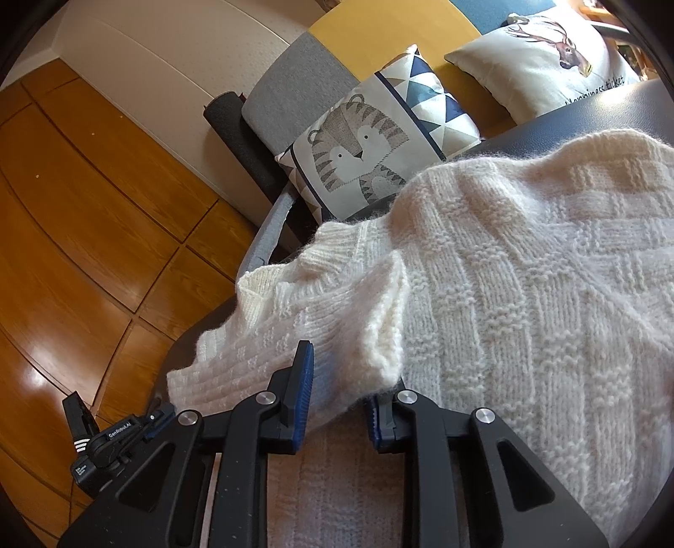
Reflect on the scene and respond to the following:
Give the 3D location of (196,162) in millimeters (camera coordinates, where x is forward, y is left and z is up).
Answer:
(1138, 723, 616)

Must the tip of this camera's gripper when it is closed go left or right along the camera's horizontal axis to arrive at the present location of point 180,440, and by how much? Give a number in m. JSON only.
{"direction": "left", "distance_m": 0.045}

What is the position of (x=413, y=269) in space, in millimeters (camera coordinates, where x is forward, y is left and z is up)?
(132, -42, 5)

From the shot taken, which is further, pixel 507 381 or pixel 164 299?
pixel 164 299

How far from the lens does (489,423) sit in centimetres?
6.1

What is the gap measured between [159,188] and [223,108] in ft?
1.700

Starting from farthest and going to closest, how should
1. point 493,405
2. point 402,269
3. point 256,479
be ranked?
point 402,269
point 493,405
point 256,479

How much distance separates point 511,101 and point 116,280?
1.324 meters

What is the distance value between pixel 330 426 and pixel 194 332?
517 mm

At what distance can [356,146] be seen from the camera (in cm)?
57.1

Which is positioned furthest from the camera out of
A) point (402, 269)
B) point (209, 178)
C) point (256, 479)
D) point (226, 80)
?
point (209, 178)

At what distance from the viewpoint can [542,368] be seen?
0.066m

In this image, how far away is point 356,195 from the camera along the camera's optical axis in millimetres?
629

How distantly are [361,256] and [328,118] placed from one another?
0.584m

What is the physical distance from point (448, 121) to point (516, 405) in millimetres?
586

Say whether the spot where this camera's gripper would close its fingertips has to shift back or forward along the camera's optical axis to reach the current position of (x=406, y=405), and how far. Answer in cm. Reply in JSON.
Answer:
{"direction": "back", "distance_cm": 5.4}

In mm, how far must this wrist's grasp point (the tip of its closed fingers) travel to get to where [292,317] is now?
50

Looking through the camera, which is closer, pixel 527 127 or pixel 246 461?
pixel 246 461

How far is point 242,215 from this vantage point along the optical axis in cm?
137.7

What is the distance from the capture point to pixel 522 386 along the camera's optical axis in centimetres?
6.9

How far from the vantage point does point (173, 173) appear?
1.084 m

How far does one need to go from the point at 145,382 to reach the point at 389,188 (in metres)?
1.007

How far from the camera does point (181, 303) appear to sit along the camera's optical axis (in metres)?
0.941

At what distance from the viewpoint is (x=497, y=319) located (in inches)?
3.48

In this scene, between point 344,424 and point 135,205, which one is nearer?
point 344,424

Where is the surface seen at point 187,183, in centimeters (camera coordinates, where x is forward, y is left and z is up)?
(113.7, 76.2, 49.8)

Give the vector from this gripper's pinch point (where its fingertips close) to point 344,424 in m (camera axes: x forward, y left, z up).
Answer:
(-0.022, -0.004, -0.031)
